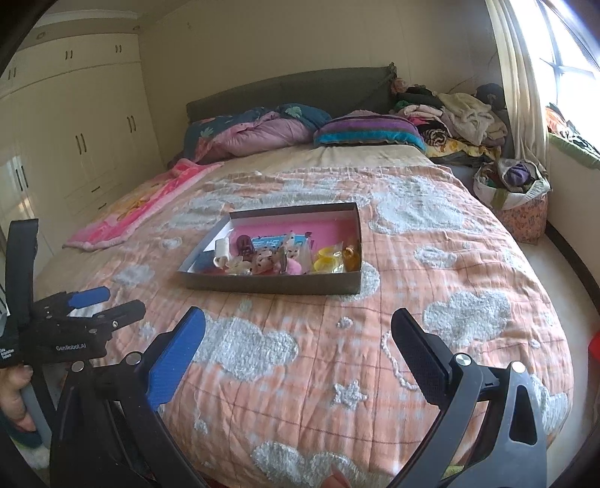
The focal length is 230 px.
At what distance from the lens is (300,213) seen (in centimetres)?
50.4

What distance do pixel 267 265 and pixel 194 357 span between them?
179 mm

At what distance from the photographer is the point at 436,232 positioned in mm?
391

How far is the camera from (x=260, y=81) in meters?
1.88

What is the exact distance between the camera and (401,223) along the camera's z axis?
440mm

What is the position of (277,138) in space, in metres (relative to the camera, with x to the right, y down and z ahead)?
(-0.129, -0.681, 1.341)

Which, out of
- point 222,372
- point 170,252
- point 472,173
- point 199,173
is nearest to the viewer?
point 222,372

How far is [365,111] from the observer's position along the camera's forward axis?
1.45 meters

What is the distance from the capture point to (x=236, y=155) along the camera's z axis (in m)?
1.41

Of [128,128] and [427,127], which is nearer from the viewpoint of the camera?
[427,127]

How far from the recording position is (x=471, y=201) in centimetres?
48.2

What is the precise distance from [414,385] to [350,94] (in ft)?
7.13

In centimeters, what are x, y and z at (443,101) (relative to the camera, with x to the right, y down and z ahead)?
(116.7, -116.7, 130.3)

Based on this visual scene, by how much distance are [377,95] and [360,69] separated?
1.103 ft

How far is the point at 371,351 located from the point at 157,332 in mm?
314

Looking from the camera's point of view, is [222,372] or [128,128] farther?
[128,128]

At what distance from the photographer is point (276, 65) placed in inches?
70.99
